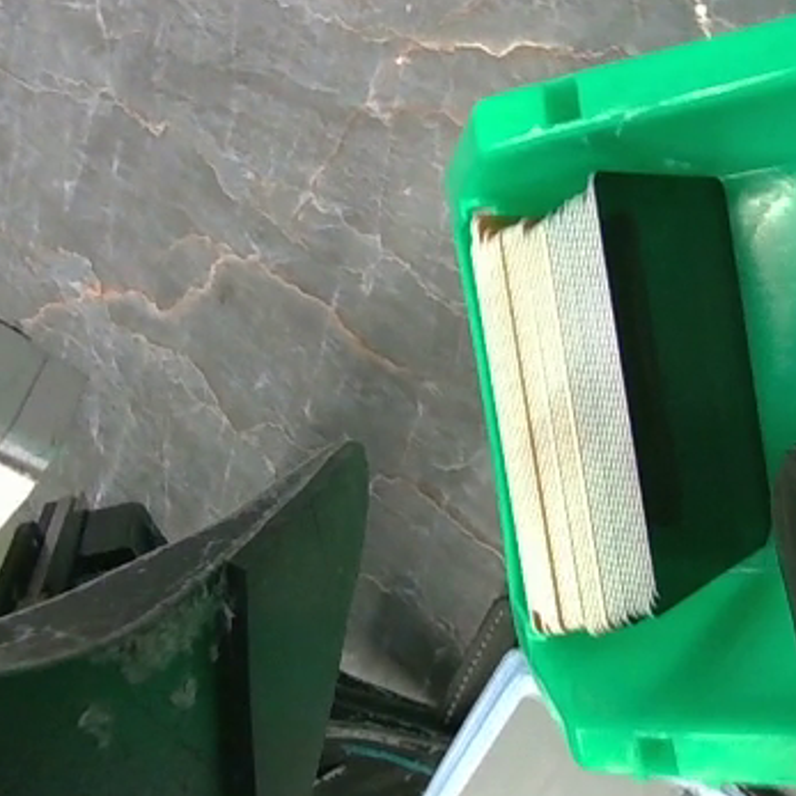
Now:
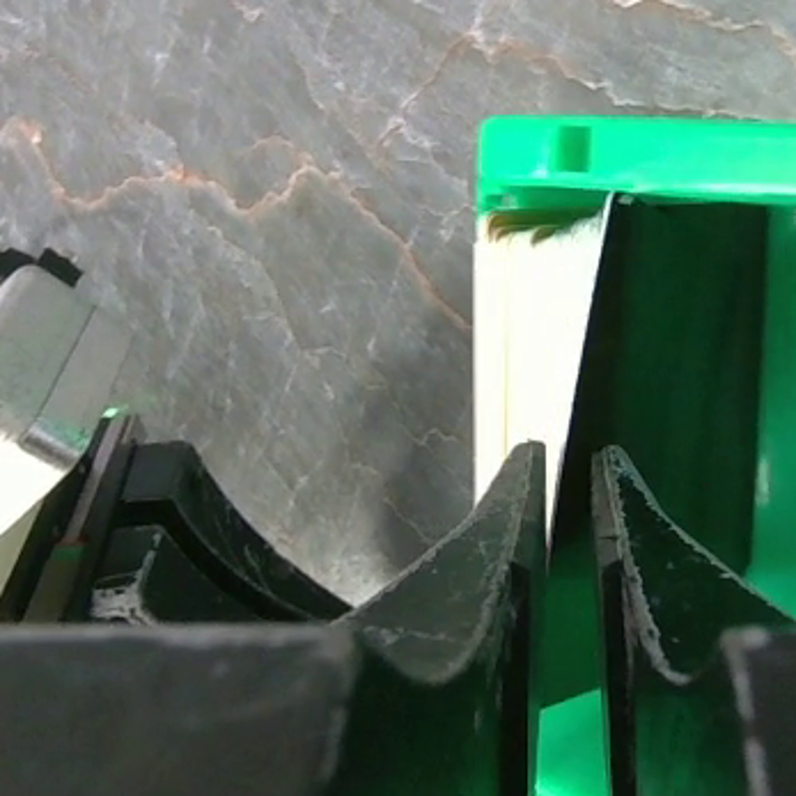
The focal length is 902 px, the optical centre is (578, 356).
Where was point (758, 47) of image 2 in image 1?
hidden
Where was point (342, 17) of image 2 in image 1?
[245, 114]
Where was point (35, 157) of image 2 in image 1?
out of view
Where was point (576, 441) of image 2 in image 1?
moved
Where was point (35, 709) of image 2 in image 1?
on the gripper
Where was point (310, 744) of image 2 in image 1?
on the gripper
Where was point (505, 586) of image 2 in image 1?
on the gripper
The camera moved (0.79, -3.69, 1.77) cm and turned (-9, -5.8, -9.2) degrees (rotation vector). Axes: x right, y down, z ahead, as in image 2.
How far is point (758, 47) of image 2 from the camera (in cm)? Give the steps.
In image 1: hidden, so can't triangulate
Estimated depth ≈ 19.3 cm
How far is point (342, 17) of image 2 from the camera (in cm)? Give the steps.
In image 1: (245, 114)
Lens distortion: small
Without the rotation = (245, 114) rotated by (9, 5.8, 9.2) degrees = (384, -81)
Parallax in y = -81 − 17 = -98 px
Pixels from centre = -81 − 356 = -437 px
Depth = (focal length × move down − pixels from centre × move ahead) / parallax = (902 × (-3.69) − (-437) × 1.77) / (-98) = (-3328.38 − (-773.49)) / (-98) = -2554.89 / (-98) = 26.1 cm
